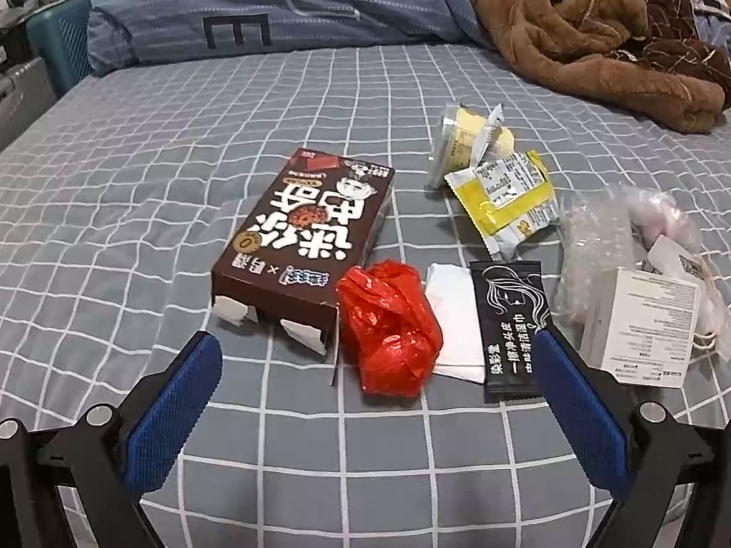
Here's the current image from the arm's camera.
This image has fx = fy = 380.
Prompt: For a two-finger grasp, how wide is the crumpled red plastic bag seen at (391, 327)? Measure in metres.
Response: 0.054 metres

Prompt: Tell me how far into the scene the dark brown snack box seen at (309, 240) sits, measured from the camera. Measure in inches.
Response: 10.2 inches

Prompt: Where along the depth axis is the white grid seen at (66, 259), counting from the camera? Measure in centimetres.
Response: 29.6 centimetres

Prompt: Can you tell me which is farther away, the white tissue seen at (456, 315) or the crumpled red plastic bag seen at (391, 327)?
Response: the white tissue

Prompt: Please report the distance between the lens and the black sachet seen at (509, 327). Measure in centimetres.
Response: 24.7 centimetres

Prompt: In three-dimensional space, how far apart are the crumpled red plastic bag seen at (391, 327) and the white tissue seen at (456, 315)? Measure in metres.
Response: 0.078 metres

